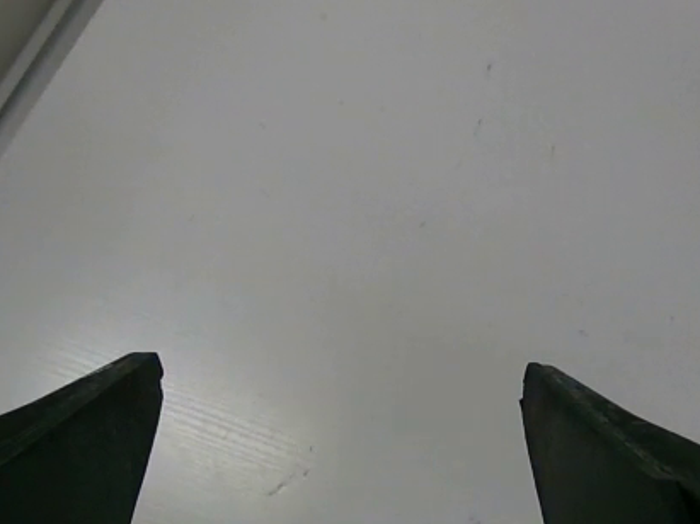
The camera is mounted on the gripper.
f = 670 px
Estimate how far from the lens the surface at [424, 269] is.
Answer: Its depth is about 0.489 metres.
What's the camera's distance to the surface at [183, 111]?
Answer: I'd say 0.503 metres.
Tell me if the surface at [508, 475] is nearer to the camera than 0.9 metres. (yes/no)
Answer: yes
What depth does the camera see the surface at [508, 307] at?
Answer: Roughly 0.489 metres from the viewpoint.
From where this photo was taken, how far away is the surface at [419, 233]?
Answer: Roughly 0.499 metres.
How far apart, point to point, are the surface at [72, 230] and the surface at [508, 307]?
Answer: I get 0.310 metres.
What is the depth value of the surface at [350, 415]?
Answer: I'd estimate 0.441 metres.
